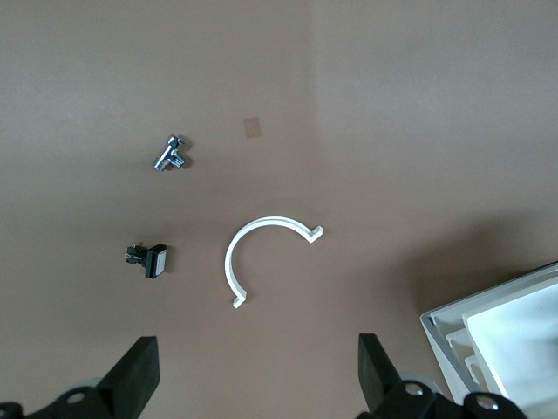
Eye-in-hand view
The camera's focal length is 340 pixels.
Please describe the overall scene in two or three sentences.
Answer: A white curved piece, a shiny metallic fitting and a small black part with a pale face lie spread out on a plain surface. A white bin-like container is partly visible at the lower right. Black gripper fingers enter the view from the bottom edge.
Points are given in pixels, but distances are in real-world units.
Kindly provide the distance between the spot at pixel (92,257) and the spot at pixel (479,252).
Answer: 65.6 cm.
What's the length of the vector from the spot at pixel (299,230) to the white curved strip near (238,242)?
Answer: 10.5 cm.
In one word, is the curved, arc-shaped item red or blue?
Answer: White
From where this photo was taken, how far away is the white curved strip near (238,242)?
Answer: 56.4 cm.
For this image, determine the depth of the spot at pixel (202,26).
Answer: 48.2 cm.
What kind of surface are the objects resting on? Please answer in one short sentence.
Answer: The objects are resting on a plain, brownish-beige flat surface.
